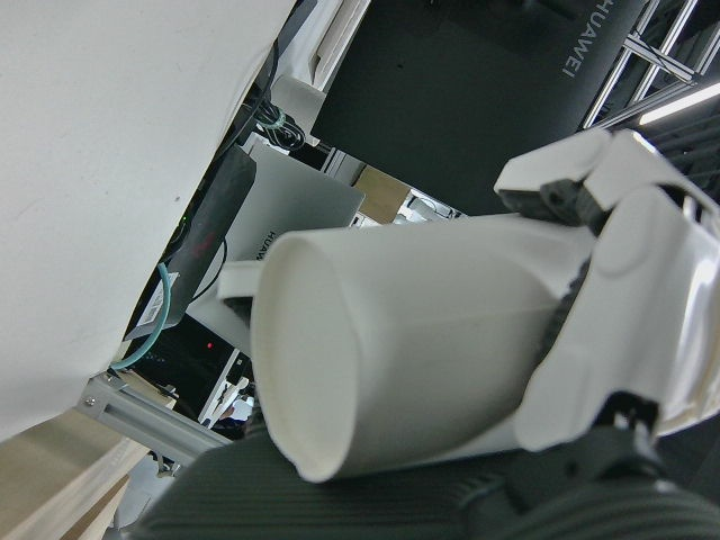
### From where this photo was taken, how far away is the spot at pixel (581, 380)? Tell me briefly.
0.091 m or so.

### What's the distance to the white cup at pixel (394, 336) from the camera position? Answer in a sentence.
I'd say 0.097 m.

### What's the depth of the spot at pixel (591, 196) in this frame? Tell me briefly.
Maybe 0.106 m.

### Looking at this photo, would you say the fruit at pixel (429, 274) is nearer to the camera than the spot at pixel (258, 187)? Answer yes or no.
I can't see the fruit here.

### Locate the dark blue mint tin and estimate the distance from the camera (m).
The camera can't see the dark blue mint tin from here.

